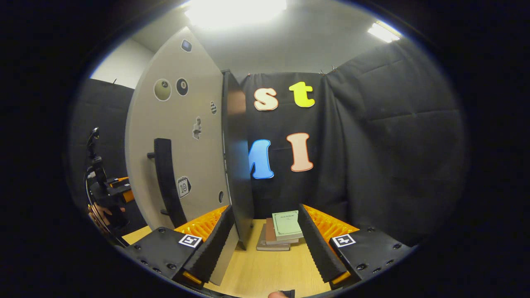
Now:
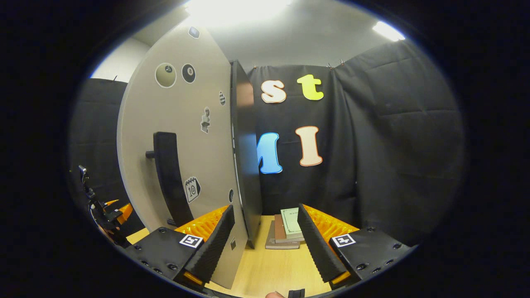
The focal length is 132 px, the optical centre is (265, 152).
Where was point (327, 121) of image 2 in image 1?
[318, 127]
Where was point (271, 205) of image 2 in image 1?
[262, 209]
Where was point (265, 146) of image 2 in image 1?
[257, 153]
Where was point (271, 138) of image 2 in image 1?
[263, 145]
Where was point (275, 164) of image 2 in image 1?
[267, 170]
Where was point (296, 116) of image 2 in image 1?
[287, 123]
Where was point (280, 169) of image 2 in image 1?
[271, 175]
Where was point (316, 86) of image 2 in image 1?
[308, 93]
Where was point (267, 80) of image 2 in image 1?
[260, 88]
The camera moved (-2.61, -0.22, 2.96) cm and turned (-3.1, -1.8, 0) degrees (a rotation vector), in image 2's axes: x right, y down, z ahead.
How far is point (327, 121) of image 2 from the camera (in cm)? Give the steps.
Same point in image 1: (318, 127)
Lens distortion: too large to triangulate
Depth by eye ≈ 83.5 cm
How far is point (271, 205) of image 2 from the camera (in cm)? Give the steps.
Same point in image 1: (262, 209)
Lens distortion: too large to triangulate
Depth by eye ≈ 84.0 cm
